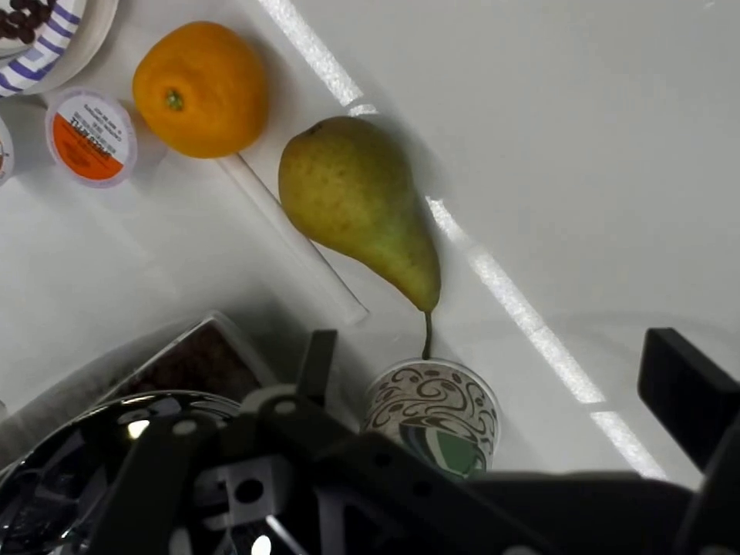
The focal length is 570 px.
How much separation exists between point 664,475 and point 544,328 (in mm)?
117

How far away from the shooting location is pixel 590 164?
28.8cm

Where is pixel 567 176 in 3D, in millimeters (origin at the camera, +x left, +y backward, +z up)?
(-103, -292, 52)

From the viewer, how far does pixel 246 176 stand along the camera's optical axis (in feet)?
1.070

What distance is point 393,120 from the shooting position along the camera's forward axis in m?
0.301

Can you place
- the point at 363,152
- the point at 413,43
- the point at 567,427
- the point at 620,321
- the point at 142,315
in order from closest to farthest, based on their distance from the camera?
the point at 363,152
the point at 413,43
the point at 620,321
the point at 567,427
the point at 142,315

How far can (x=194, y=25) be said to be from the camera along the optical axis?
0.274 m

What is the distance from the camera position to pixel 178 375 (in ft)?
0.845

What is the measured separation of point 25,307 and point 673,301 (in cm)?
40.2

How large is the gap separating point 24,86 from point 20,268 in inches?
5.11

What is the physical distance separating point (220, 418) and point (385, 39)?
200 mm

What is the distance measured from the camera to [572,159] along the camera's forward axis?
0.948 ft

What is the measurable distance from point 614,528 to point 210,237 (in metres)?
0.297

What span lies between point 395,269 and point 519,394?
11.4 centimetres

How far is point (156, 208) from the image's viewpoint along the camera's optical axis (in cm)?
34.4

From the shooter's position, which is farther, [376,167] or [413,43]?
[413,43]

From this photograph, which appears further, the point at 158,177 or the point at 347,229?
the point at 158,177

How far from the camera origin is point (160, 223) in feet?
1.135

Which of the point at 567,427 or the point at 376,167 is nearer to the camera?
the point at 376,167

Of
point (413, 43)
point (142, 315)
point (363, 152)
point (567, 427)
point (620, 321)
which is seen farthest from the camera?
point (142, 315)

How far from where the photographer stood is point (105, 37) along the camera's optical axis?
0.316 meters

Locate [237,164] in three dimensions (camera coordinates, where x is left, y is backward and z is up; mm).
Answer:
(75, -325, 64)

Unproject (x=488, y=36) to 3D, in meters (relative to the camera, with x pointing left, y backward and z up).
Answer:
(-0.059, -0.279, 0.119)
